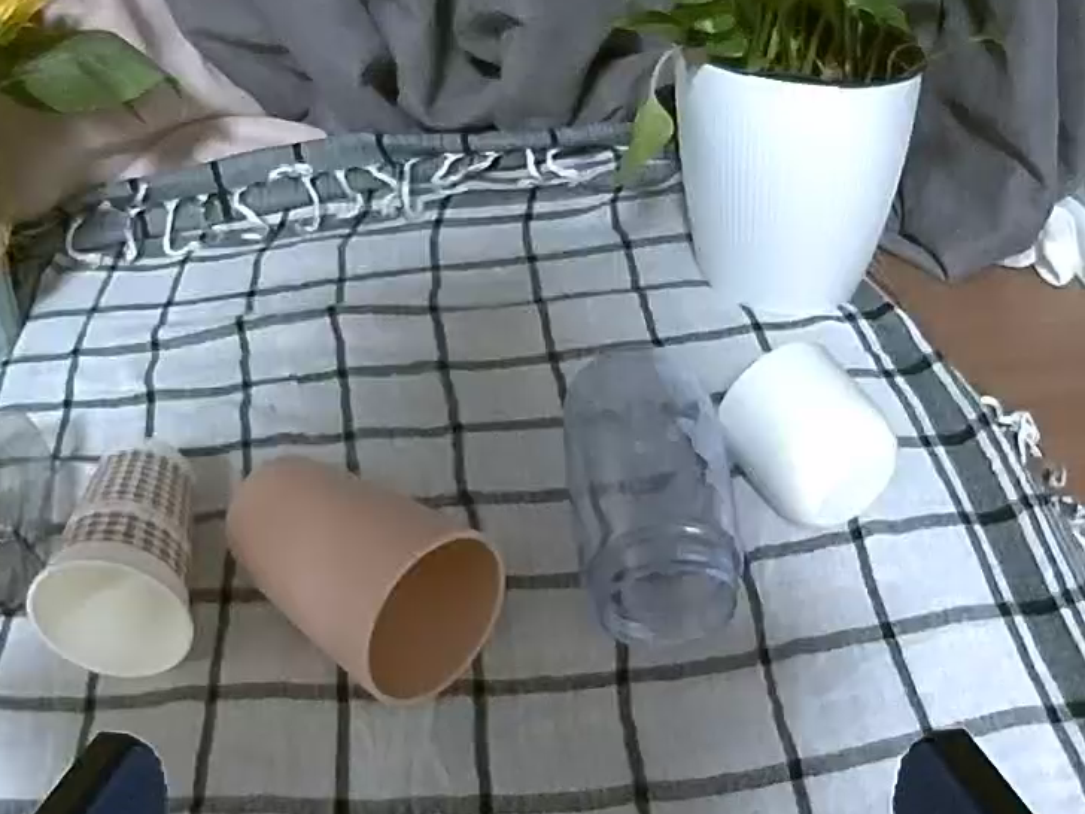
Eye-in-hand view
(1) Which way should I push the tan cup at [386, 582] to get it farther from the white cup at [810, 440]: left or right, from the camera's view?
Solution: left
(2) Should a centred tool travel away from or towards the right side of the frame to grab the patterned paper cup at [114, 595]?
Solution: away from
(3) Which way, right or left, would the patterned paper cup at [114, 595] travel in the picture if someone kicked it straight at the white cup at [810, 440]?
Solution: right
